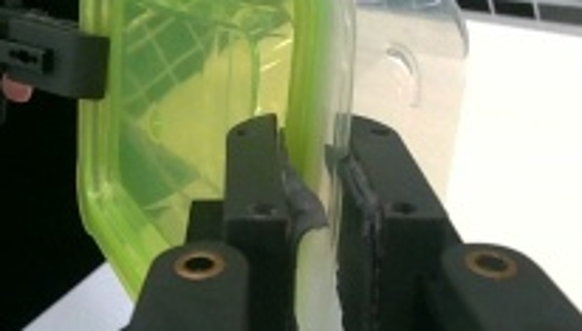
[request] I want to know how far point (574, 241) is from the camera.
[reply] About 42.0 cm
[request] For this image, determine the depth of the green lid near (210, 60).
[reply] About 18.5 cm
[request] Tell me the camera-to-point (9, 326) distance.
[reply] About 130.0 cm
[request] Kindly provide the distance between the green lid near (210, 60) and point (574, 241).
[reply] About 32.7 cm
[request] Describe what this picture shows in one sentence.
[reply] A black gripper's jaws are closed around the edge of a clear plastic container with a translucent lime-green lid-like part, while another black gripper-like part touches the green piece from the left.
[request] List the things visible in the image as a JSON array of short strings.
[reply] ["black gripper jaws", "translucent lime-green plastic lid", "clear plastic container", "black gripper-like part at the left", "white surface"]
